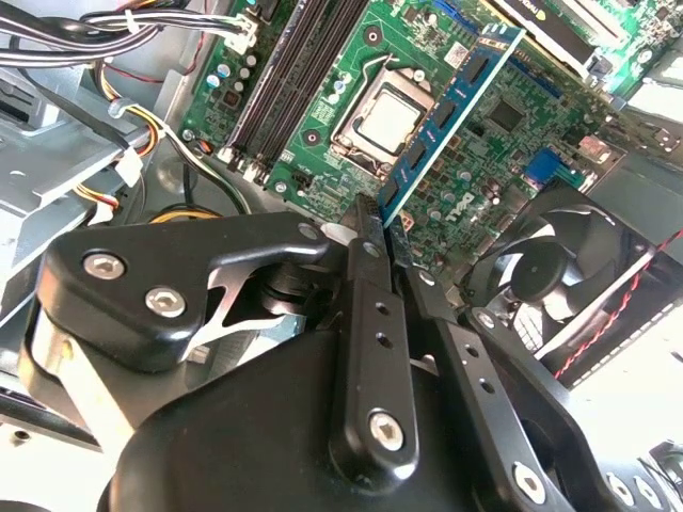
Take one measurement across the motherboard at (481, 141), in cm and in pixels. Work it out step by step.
Real span ≈ 27.3 cm
Edges: (206, 141), (650, 141)
Span in the image = 650 - 206 = 444 px
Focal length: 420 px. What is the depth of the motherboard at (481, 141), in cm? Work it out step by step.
Distance = focal length × real span / span in the image = 420 × 27.3 / 444 = 25.8 cm
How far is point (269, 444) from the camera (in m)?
0.061
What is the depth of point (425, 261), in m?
0.343
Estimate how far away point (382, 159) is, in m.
0.295
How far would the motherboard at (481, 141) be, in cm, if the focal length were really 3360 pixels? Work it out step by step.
Distance = focal length × real span / span in the image = 3360 × 27.3 / 444 = 206.6 cm
